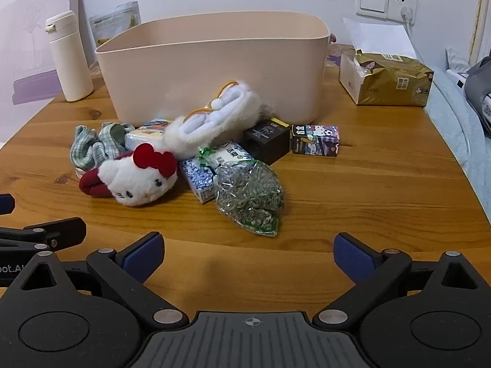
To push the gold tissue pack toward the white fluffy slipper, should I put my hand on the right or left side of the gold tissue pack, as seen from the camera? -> right
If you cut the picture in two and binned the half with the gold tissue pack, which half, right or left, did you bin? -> right
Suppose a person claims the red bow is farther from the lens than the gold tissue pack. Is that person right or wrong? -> wrong
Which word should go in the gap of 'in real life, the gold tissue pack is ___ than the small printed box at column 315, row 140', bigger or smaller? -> bigger
